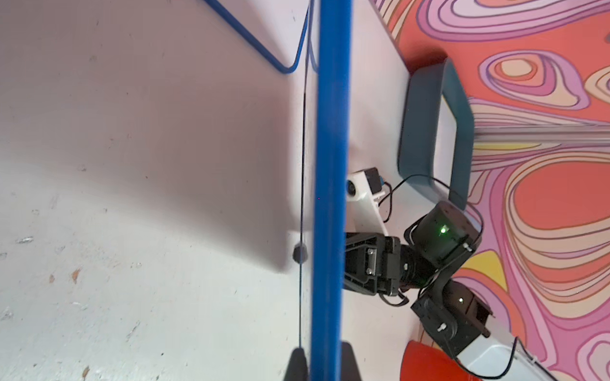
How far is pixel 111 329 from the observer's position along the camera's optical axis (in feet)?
0.740

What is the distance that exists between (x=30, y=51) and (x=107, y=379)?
201mm

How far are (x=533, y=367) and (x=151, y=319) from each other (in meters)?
0.430

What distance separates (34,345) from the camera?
0.629 feet

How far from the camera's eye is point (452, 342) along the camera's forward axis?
1.345 ft

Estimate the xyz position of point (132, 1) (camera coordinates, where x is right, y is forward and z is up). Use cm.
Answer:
(-11.8, 22.0, 12.1)

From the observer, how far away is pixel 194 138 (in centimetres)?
26.7

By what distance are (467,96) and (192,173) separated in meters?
0.710

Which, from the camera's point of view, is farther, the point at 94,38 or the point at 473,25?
the point at 473,25

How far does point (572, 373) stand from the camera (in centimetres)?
67.9

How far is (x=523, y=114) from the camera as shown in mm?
781

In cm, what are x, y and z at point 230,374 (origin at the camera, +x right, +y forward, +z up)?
(-7.2, 31.9, -16.8)

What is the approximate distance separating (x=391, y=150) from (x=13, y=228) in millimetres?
535

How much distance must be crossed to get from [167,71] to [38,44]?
0.078 metres

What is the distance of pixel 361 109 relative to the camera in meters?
0.493

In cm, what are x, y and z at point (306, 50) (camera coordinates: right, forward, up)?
(0.2, 37.8, 15.3)

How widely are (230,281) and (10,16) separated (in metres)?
0.233

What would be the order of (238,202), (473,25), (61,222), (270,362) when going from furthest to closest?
(473,25), (270,362), (238,202), (61,222)

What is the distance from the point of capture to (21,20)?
0.576 feet

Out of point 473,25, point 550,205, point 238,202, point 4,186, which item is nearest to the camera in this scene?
point 4,186

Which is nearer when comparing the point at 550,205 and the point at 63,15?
the point at 63,15

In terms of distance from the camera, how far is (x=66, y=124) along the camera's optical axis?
0.196 m

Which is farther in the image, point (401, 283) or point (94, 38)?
point (401, 283)
